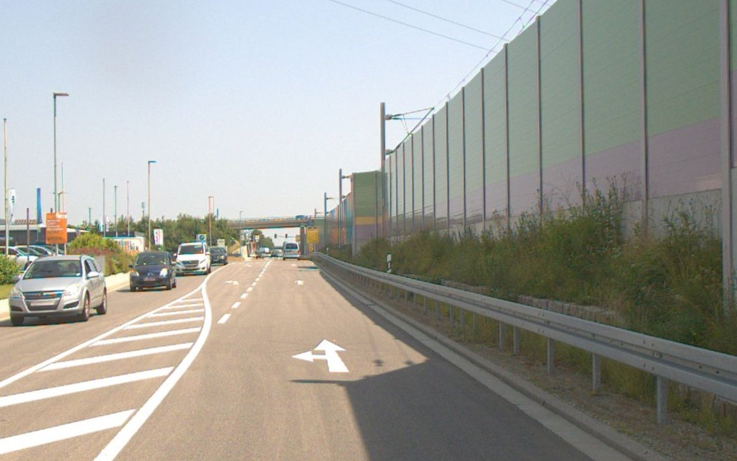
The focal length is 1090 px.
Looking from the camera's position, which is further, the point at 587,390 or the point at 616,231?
the point at 616,231

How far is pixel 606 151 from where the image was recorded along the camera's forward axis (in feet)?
69.9

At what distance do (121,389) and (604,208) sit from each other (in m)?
11.4

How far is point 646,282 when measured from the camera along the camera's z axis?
14486mm

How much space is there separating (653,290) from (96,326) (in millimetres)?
12393

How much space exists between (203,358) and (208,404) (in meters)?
4.46

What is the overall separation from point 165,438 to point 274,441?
36.2 inches

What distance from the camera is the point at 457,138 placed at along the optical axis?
39.3m

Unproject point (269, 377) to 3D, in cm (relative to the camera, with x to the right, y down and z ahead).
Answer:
(-118, 168, 1295)

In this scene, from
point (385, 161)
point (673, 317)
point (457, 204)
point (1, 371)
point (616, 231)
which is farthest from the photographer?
point (385, 161)

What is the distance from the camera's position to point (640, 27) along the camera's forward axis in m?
19.3

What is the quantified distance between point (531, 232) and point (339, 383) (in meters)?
11.7

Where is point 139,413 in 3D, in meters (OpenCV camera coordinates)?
(-2.12, 1.62, 9.98)

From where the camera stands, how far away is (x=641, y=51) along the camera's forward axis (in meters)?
19.3

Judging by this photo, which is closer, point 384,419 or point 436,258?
point 384,419

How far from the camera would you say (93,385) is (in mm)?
12184

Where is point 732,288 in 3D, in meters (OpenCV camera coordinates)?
(3.89, 0.59, 11.85)

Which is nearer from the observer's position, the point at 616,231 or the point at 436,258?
the point at 616,231

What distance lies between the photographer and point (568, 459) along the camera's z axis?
26.8 ft

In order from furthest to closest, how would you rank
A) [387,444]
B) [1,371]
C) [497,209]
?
1. [497,209]
2. [1,371]
3. [387,444]

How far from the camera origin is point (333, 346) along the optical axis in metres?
17.1

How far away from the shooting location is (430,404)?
10.9 metres

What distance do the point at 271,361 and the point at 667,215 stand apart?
585 cm
